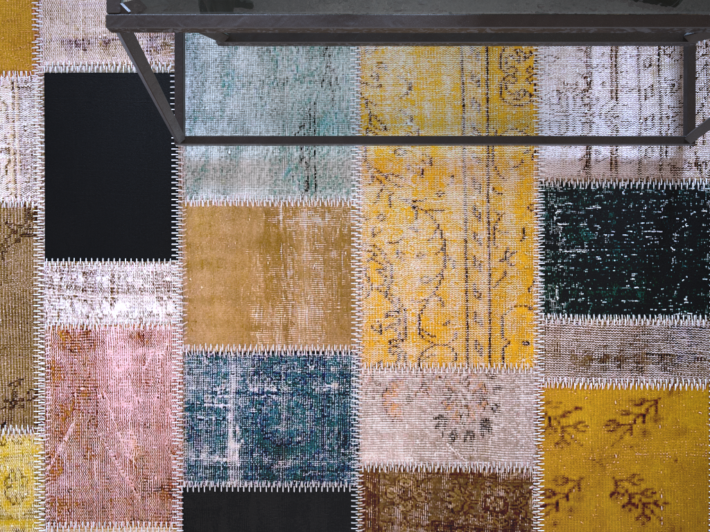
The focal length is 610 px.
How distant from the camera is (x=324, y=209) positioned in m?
1.02

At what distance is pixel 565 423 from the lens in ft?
3.35

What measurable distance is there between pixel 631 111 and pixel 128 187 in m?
0.84

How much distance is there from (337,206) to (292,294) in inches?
6.4

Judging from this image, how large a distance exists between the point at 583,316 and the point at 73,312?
85cm

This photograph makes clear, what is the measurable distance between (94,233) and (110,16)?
1.59 ft

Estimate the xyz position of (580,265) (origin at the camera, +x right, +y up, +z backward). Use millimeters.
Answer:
(374, 7, -1019)

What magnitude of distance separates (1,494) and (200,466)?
0.33 metres

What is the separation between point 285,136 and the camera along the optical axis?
99cm

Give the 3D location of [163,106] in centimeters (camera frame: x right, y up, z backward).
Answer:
(-26, 22, -84)

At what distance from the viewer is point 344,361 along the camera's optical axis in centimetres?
102

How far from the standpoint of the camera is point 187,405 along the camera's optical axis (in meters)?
1.02

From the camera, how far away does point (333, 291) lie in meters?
1.02

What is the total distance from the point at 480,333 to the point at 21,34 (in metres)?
0.91

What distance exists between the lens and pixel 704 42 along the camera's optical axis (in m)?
1.02

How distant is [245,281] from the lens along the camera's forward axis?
40.2 inches

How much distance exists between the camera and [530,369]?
1.02 m

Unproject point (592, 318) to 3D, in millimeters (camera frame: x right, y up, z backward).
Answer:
(394, -81, -1021)
